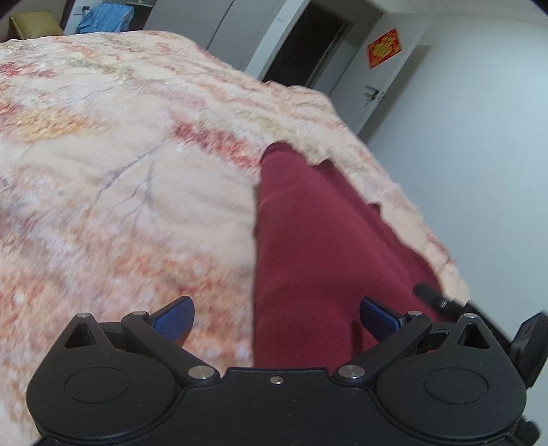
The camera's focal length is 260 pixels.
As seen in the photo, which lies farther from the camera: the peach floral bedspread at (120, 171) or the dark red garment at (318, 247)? the peach floral bedspread
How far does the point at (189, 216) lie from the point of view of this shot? 20.9cm
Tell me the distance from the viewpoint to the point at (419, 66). 185.0cm
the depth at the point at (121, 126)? 26.5cm
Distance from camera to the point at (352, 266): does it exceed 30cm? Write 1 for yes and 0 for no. 0
